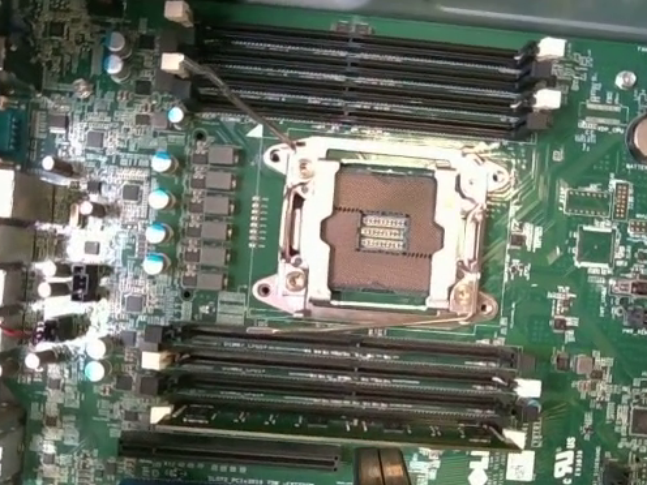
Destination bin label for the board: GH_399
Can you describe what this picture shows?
A green computer motherboard seen from above, with an open processor socket in a silver frame between two banks of long black memory slots.
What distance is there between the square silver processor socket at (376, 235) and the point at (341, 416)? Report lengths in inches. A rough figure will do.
roughly 3 inches
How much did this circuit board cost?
Can't tell from the photo
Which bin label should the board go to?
GH_399
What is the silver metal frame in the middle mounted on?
A green circuit board
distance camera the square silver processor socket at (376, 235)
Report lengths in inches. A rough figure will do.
roughly 9 inches
